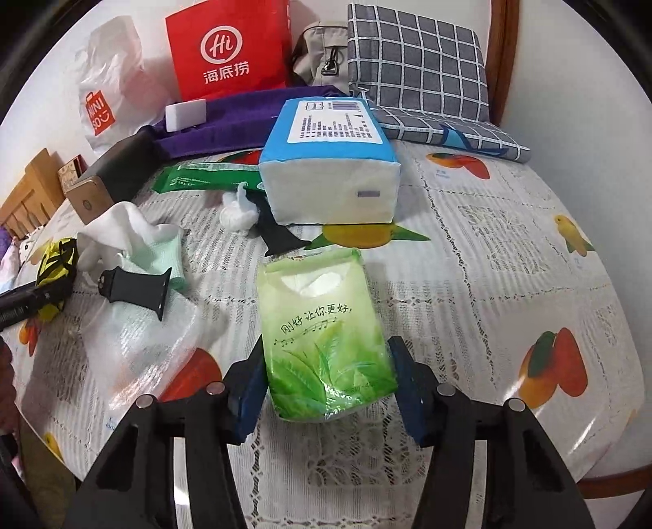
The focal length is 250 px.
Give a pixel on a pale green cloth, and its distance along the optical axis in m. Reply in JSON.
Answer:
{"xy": [159, 256], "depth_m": 0.155}

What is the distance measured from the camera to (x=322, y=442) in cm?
9.7

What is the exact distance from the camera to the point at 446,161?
0.247 metres

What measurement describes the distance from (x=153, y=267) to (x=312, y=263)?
0.123m

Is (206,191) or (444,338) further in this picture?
(206,191)

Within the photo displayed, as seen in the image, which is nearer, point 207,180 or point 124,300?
point 124,300

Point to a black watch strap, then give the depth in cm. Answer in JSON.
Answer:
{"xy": [135, 287], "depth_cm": 12.9}

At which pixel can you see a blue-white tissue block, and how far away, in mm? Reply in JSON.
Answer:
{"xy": [330, 163], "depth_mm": 139}

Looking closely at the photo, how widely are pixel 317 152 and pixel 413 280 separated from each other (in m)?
0.098

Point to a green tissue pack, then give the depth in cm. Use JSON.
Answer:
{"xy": [326, 338], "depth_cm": 10.0}

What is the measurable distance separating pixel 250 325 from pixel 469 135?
1.107 feet

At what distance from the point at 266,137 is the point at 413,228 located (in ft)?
0.679

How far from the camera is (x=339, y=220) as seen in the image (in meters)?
0.178

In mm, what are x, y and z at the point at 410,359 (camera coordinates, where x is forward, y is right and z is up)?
(93, 32, -33)

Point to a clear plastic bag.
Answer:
(135, 350)

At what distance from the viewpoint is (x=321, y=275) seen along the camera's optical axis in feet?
0.372

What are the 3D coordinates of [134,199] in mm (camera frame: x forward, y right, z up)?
(228, -242, 95)

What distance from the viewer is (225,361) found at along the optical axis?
0.397 ft

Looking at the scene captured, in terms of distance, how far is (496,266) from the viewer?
0.156 meters

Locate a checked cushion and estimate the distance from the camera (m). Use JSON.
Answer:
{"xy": [420, 73], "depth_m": 0.300}

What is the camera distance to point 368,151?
14.1 cm

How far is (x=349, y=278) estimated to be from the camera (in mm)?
112

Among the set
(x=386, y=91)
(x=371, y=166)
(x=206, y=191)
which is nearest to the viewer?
(x=371, y=166)
